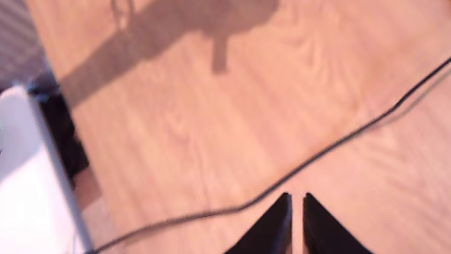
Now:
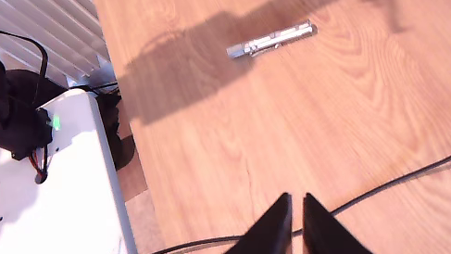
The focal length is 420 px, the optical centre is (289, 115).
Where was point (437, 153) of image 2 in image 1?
[376, 110]
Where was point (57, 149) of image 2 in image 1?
[0, 153]
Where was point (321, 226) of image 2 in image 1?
on the gripper
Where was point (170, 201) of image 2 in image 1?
[122, 190]
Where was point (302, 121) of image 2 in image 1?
[246, 96]
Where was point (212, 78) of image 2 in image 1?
[154, 63]
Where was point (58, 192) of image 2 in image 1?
[7, 194]
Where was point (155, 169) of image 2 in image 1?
[103, 159]
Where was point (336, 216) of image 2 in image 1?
[286, 183]
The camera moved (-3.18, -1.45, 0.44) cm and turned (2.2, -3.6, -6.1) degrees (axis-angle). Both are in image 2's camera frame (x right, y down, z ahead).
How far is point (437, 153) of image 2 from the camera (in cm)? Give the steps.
Same point in image 1: (376, 110)
Lens distortion: small
Corrected for the turn = (376, 110) rotated by (-2.2, 3.6, 6.1) degrees = (403, 137)
Parallax in x = 403 - 437 = -34 px
Pixels from centre = 403 - 289 = 114 px
Depth = (focal length · move right - pixels from centre · move ahead) / parallax = (420 · (-3.18) - 114 · 0.44) / (-34) = (-1335.6 - 50.16) / (-34) = -1385.76 / (-34) = 40.8 cm
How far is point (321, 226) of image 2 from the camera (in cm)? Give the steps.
Same point in image 1: it moves with the camera, so can't triangulate
Estimated depth ≈ 10.5 cm
